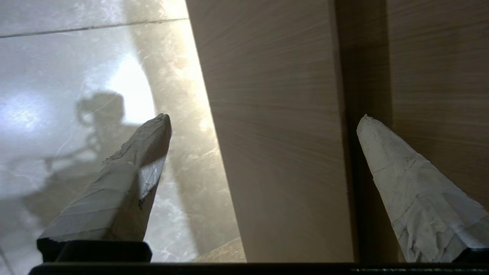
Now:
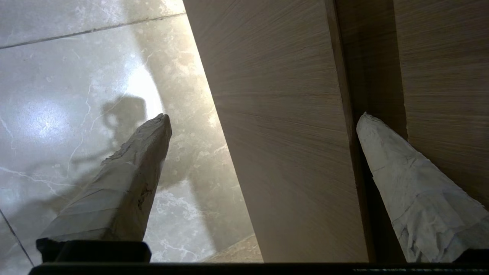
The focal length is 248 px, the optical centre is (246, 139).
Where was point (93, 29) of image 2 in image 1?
[91, 27]
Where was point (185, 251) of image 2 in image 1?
[168, 253]
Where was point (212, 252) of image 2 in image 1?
[194, 255]
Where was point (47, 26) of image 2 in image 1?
[43, 19]
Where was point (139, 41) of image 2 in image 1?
[136, 42]
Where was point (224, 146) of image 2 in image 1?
[212, 150]
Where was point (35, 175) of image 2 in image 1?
[18, 169]
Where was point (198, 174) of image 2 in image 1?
[185, 177]
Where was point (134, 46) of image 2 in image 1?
[131, 46]
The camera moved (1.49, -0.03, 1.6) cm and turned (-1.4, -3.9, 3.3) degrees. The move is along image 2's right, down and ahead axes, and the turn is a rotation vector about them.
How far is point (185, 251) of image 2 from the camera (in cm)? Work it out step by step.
Match in image 1: (168, 253)
Lens distortion: small
With the camera's turn undone = (168, 253) rotated by (1.4, 3.9, -3.3) degrees = (193, 247)
Parallax in x = 193 - 185 = 8 px, too small to triangulate
Depth ≈ 60.2 cm
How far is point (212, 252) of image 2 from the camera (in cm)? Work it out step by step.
Match in image 1: (194, 255)
Lens distortion: small
With the camera's turn undone = (194, 255) rotated by (1.4, 3.9, -3.3) degrees = (218, 249)
Parallax in x = 218 - 212 = 6 px, too small to triangulate
Depth ≈ 62.9 cm
